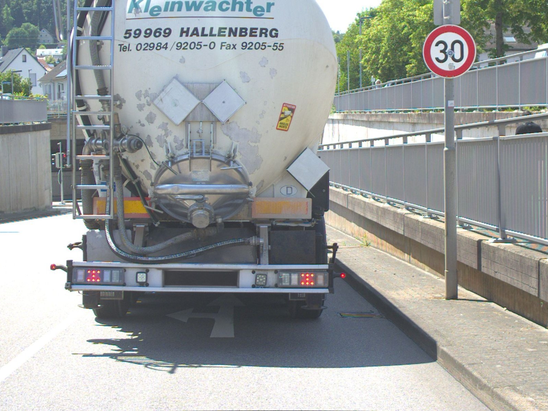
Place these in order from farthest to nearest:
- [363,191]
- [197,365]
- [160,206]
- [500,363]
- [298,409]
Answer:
[363,191]
[160,206]
[197,365]
[500,363]
[298,409]

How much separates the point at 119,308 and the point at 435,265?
6.49 metres

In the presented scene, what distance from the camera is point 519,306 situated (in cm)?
1199

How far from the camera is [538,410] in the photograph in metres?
7.22

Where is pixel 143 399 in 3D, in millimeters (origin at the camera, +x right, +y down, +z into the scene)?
(-913, 1352, 8231)

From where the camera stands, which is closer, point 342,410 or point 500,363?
point 342,410

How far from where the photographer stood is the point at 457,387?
8.72 m

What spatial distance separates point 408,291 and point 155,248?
4860 mm

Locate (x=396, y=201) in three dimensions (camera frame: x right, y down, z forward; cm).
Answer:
(253, -9, 2424)

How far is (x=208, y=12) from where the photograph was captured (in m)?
10.1

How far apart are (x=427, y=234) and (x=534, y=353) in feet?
26.8

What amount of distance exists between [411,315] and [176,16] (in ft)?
14.2

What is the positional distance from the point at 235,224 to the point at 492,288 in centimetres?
394

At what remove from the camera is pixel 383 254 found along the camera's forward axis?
21.6 m

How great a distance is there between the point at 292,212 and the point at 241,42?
1.64 meters

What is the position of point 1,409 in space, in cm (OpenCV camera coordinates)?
(-181, 134, 779)

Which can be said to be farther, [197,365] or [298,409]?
[197,365]

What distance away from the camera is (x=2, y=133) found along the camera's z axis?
4654cm

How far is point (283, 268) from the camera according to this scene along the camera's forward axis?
10389 millimetres

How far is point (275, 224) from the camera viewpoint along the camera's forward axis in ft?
35.3

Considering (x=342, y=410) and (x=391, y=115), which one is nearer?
(x=342, y=410)

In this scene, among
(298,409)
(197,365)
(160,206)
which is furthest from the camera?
(160,206)

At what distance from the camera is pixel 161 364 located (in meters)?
9.72
